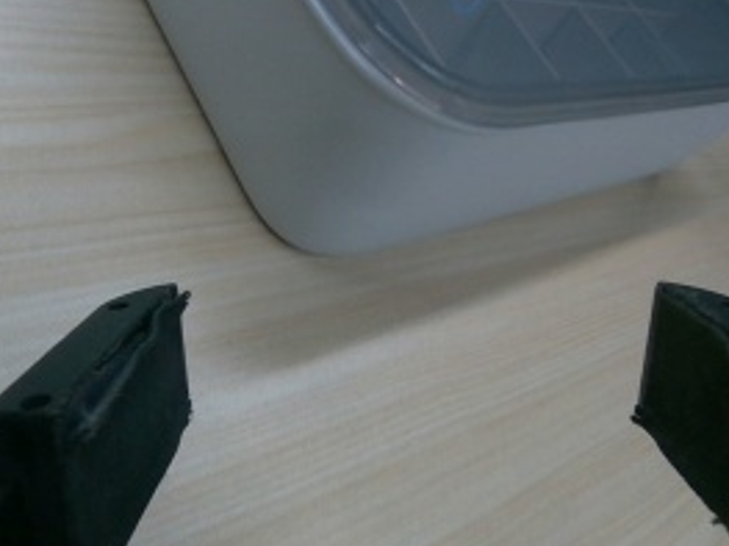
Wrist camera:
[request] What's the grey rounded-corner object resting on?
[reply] It's resting on a light wood-grain surface.
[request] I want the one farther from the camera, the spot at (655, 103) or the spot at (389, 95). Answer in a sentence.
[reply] Of the pair the spot at (655, 103) and the spot at (389, 95), the one farther out is the spot at (655, 103).
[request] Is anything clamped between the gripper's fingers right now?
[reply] No, there's nothing held between the fingers.
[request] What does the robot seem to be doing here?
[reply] Possibly approaching a grey container with open jaws
